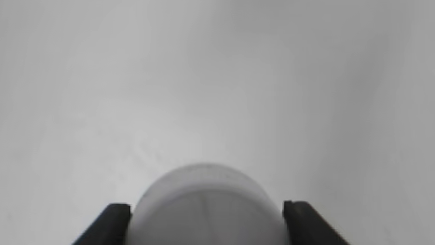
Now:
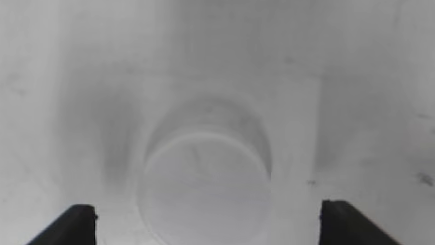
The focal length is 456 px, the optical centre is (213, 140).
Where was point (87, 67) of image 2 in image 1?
[244, 175]
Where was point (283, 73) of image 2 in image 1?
[328, 198]
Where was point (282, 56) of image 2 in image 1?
[330, 191]
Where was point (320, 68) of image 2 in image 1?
[345, 200]
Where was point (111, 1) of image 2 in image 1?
[264, 152]
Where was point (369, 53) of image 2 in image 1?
[367, 199]
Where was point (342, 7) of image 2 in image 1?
[360, 178]
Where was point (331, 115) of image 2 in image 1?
[344, 221]
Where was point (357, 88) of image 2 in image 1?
[358, 213]
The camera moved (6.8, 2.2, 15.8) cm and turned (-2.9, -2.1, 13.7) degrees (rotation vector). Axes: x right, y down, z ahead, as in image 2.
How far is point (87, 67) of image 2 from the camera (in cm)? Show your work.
Match in image 1: (244, 175)
Lens distortion: small
Without the rotation = (244, 175) rotated by (2.9, 2.1, -13.7) degrees = (265, 142)
Parallax in x = 265 - 87 = 178 px
Pixels from centre = 265 - 213 = 52 px
Depth = (focal length × move right - pixels from centre × move ahead) / parallax = (456 × 6.8 - 52 × 15.8) / 178 = (3100.8 - 821.6) / 178 = 2279.2 / 178 = 12.8 cm
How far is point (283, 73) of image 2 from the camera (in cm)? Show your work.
Match in image 1: (328, 198)
Lens distortion: small
Without the rotation = (328, 198) rotated by (2.9, 2.1, -13.7) degrees = (353, 144)
Parallax in y = 144 - 73 = 71 px
Pixels from centre = 144 - 140 = 4 px
Depth = (focal length × move down - pixels from centre × move ahead) / parallax = (456 × 2.2 - 4 × 15.8) / 71 = (1003.2 - 63.2) / 71 = 940 / 71 = 13.2 cm
